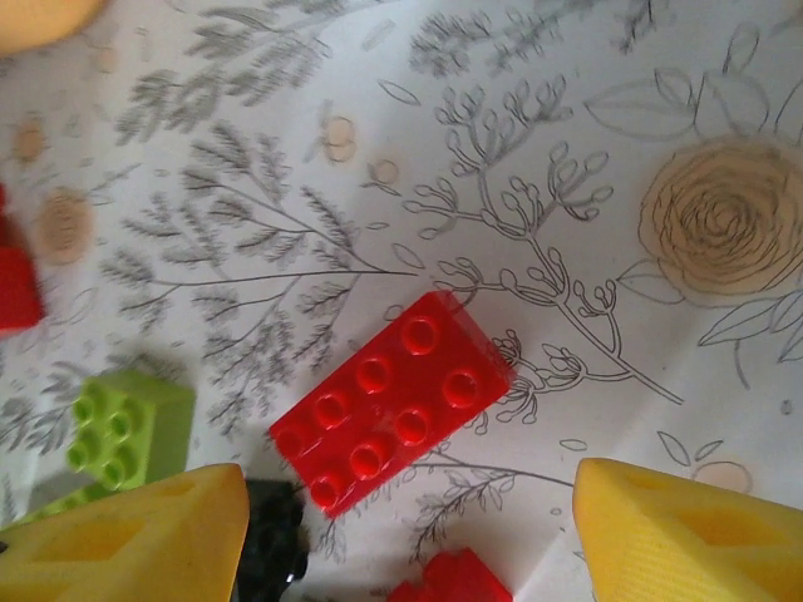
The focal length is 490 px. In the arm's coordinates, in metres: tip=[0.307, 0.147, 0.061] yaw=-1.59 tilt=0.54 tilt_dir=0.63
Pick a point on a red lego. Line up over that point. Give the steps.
Red lego: pixel (430, 370)
Spot straight below the gripper: (450, 442)
Gap right in the image ≈ -0.004 m
Gap up in the image ≈ 0.018 m
Image right, in the arm's axes = (cos(yaw), sin(yaw)) = (cos(-1.59), sin(-1.59)) = (-0.019, -1.000)
Image up, in the arm's axes = (-sin(yaw), cos(yaw)) = (1.000, -0.019)
Move = gap right × image right + gap up × image up = -0.004 × (-0.019, -1.000) + 0.018 × (1.000, -0.019) = (0.018, 0.004) m
Goal = tip + move = (0.307, 0.147) + (0.018, 0.004) = (0.325, 0.151) m
Length of the move = √(0.018² + 0.004²) = 0.018 m
Already lined up (within 0.02 m)? 0.018 < 0.02, so yes
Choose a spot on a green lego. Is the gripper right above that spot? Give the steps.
Green lego: pixel (132, 417)
Spot straight below the gripper: (450, 442)
Gap right in the image ≈ -0.101 m
Gap up in the image ≈ 0.000 m
Image right, in the arm's axes = (cos(yaw), sin(yaw)) = (cos(-1.59), sin(-1.59)) = (-0.019, -1.000)
Image up, in the arm's axes = (-sin(yaw), cos(yaw)) = (1.000, -0.019)
Move = gap right × image right + gap up × image up = -0.101 × (-0.019, -1.000) + 0.000 × (1.000, -0.019) = (0.002, 0.101) m
Goal = tip + move = (0.307, 0.147) + (0.002, 0.101) = (0.309, 0.248) m
Length of the move = √(0.002² + 0.101²) = 0.101 m
Lined up (within 0.02 m)? 0.101 ≥ 0.02, so no
